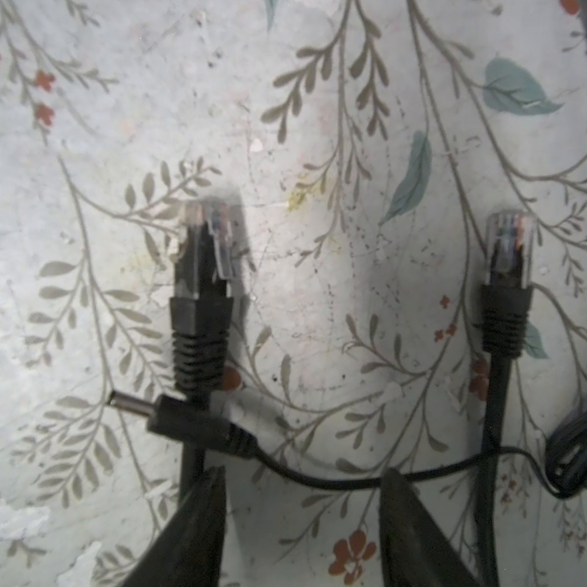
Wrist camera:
Is it more than 9 cm in a straight line from the gripper's fingertips to the ribbed boot near (198, 345)?
Nope
Would a straight-line move of 10 cm from the gripper's fingertips be too short to reach the black network plug near (203, 254)?
Nope
